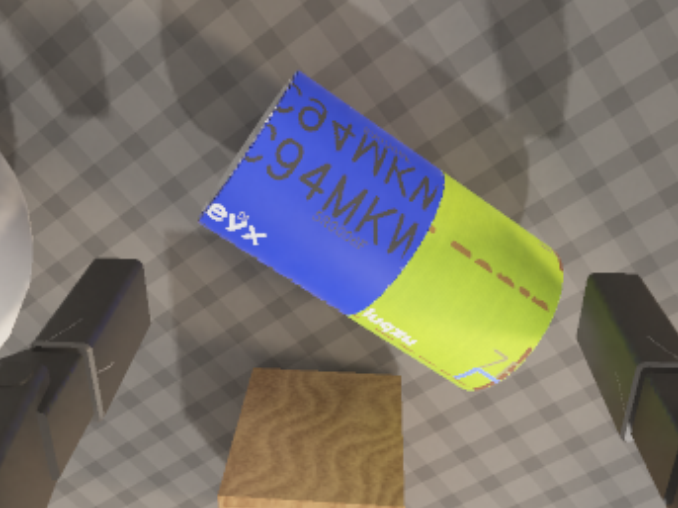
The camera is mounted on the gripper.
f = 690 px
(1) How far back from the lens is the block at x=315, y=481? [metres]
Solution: 0.138 metres.
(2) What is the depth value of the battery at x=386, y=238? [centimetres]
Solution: 11.4 centimetres.
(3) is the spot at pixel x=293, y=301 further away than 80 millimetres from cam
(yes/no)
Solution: Yes.
